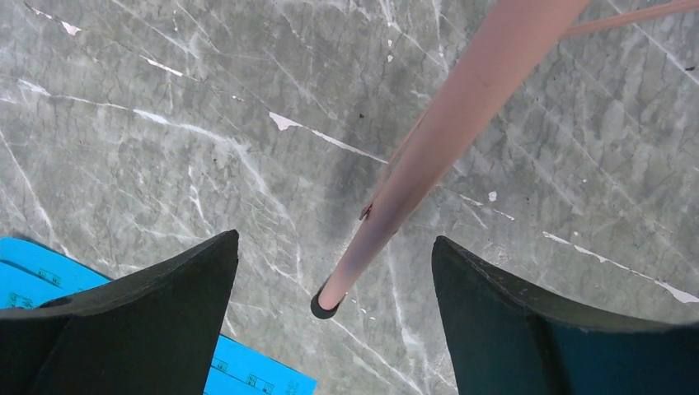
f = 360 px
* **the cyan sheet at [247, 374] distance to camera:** 28.7 cm
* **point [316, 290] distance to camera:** 27.5 cm
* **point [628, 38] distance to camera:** 22.9 cm
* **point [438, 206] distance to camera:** 25.6 cm
